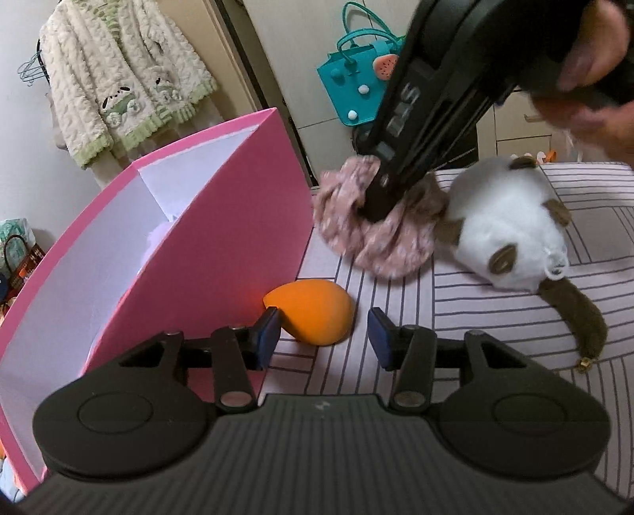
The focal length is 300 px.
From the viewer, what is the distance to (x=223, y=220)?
0.502 feet

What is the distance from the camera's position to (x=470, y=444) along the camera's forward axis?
4.1 centimetres

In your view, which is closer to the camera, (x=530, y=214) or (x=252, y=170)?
(x=530, y=214)

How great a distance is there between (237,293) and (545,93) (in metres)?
0.179

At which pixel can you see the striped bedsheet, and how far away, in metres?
(456, 309), 0.167 metres

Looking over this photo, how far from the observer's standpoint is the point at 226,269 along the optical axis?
153 mm

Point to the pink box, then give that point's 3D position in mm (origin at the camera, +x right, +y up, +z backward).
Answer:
[222, 246], at (-51, 0, -151)

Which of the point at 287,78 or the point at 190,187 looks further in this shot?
the point at 287,78

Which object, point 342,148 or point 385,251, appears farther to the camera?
point 342,148

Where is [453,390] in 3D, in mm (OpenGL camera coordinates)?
(70, -76, -131)

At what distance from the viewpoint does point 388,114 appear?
9.7 centimetres

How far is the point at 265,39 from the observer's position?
30.46 inches

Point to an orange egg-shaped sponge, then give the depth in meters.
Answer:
(313,317), 0.163 meters

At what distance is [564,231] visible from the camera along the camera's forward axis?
17.4cm

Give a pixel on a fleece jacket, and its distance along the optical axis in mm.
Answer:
(115, 79), 623 mm

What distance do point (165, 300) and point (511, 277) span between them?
0.588 ft

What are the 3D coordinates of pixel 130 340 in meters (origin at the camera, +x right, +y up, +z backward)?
(-0.071, -0.036, -0.091)

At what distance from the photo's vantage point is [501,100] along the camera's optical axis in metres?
0.098

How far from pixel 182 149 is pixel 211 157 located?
1.39 inches

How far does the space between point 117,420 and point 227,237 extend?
12.1cm

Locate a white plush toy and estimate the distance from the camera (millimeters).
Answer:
[511,230], 138 millimeters

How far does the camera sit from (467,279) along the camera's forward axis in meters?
0.179

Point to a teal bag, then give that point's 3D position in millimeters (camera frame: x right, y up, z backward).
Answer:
(353,79), at (86, 432, -685)
